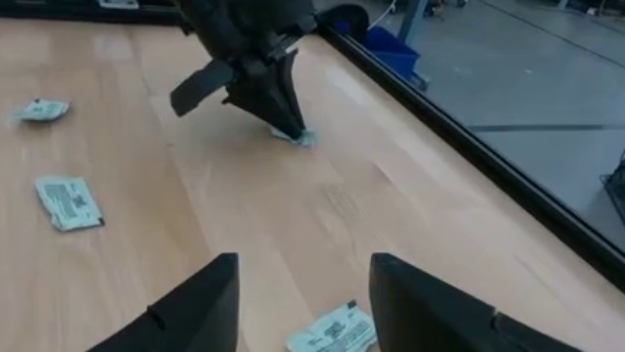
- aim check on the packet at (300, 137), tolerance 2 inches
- No
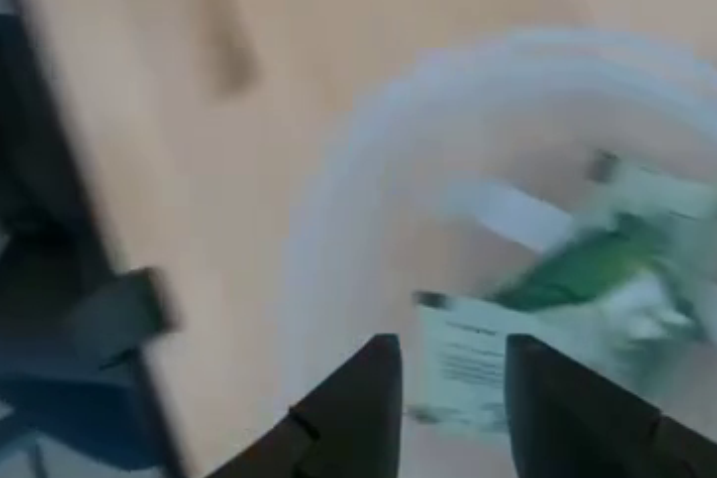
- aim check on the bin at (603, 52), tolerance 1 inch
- No
